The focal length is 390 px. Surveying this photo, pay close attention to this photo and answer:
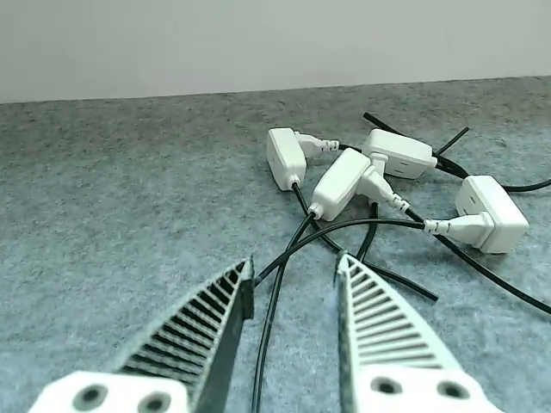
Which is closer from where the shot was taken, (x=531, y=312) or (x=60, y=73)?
(x=531, y=312)

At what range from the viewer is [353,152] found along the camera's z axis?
0.987ft

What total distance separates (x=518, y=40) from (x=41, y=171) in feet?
1.749

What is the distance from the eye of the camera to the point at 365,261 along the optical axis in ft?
0.865

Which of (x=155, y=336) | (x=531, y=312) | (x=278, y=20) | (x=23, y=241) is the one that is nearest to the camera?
(x=155, y=336)

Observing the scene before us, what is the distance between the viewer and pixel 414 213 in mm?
277

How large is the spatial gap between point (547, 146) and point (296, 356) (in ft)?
0.997

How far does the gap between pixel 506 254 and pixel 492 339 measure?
0.071 metres

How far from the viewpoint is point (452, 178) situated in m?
0.328

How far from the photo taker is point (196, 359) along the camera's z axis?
88 mm

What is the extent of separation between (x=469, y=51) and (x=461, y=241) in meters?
0.295

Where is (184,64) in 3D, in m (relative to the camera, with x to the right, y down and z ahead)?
(-0.105, -0.165, 0.446)

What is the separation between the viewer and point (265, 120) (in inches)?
16.97

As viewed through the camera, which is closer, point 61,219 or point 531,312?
point 531,312

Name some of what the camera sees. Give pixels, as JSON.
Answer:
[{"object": "black cord", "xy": [274, 301]}]

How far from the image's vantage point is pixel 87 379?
0.246 ft

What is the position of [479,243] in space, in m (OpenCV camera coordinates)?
(0.135, 0.023, 0.259)

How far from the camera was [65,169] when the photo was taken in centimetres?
37.5
